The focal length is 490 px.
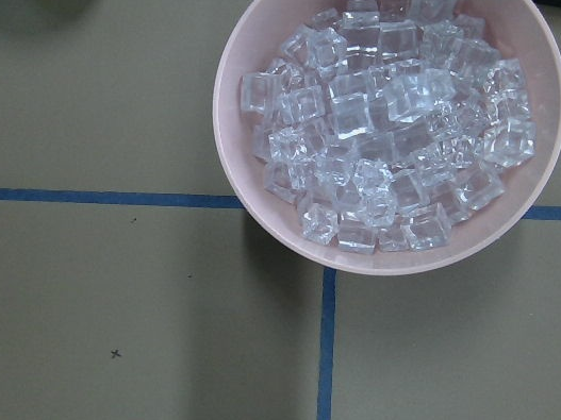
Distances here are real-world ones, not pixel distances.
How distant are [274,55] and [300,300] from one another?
0.596 ft

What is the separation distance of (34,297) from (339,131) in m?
0.28

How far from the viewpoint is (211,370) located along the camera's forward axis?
38.2cm

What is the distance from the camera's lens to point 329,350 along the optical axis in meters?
0.37

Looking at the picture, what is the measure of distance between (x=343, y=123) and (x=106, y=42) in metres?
0.23

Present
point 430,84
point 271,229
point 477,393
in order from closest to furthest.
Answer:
point 271,229, point 430,84, point 477,393

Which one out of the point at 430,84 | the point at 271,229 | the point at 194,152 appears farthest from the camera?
the point at 194,152

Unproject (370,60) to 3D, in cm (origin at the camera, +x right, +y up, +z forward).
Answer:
(6.1, 10.1, 33.2)

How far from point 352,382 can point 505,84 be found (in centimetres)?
23.4

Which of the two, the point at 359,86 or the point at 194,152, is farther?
the point at 194,152

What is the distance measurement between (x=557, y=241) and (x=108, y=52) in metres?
0.39

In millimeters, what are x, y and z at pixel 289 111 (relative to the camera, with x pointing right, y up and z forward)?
(6, 67, 336)

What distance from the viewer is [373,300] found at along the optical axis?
1.222 feet

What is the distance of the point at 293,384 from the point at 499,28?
0.29m

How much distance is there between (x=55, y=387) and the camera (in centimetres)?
39.5

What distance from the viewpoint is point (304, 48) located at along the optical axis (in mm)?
338

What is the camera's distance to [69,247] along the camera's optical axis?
1.333ft

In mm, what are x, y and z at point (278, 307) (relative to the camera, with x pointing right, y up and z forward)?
(-2, -76, 380)

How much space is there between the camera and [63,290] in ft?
1.32

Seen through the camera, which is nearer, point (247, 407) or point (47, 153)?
point (247, 407)

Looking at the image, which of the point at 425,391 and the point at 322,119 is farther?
the point at 425,391

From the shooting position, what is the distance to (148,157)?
0.41 m

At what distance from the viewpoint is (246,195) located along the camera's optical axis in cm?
29.9
